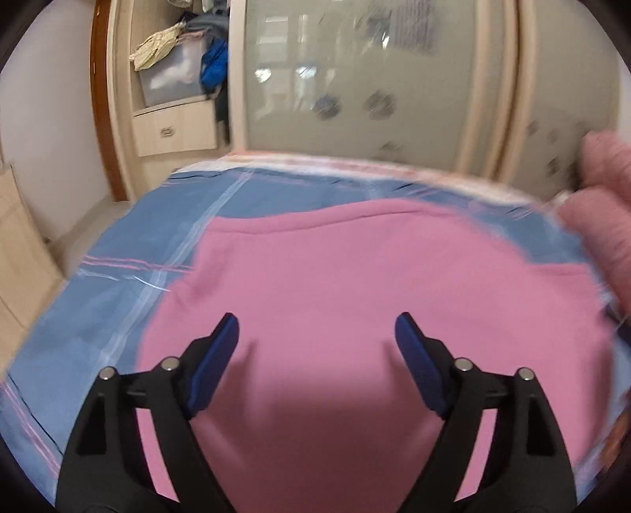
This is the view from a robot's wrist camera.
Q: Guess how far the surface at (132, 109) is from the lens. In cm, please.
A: Depth: 68.0 cm.
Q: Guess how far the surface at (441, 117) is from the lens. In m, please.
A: About 0.630 m.
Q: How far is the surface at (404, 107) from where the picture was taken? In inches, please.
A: 24.9 in from the camera.
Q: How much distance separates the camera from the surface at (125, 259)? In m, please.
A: The surface at (125, 259) sits about 0.330 m away.
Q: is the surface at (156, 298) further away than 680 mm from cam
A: No.
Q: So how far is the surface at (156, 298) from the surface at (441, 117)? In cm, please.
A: My estimate is 88.2 cm.
